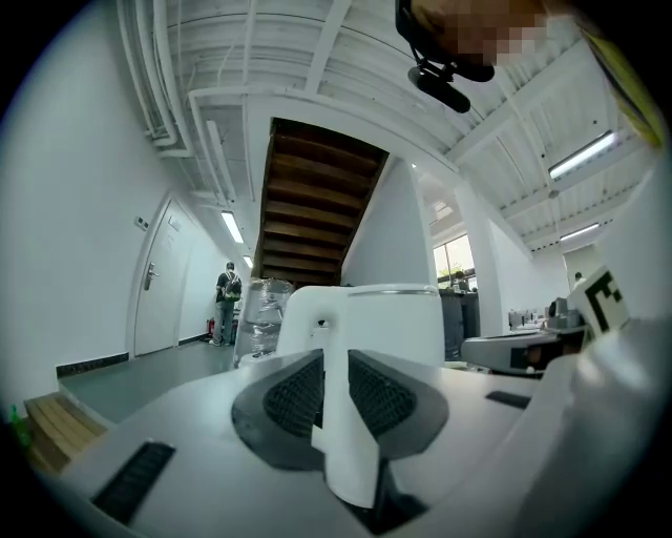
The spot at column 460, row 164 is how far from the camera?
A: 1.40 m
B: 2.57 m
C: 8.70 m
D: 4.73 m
A: 1.40 m
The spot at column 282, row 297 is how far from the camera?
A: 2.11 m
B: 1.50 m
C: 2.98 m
B: 1.50 m
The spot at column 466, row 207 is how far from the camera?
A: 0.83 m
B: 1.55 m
B: 1.55 m
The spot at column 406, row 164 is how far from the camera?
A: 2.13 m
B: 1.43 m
B: 1.43 m
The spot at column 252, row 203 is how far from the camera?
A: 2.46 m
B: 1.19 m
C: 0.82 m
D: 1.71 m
A: 2.46 m
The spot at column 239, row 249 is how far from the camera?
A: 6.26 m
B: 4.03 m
B: 4.03 m
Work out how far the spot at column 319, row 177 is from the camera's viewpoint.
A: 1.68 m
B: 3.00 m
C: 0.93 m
A: 1.68 m
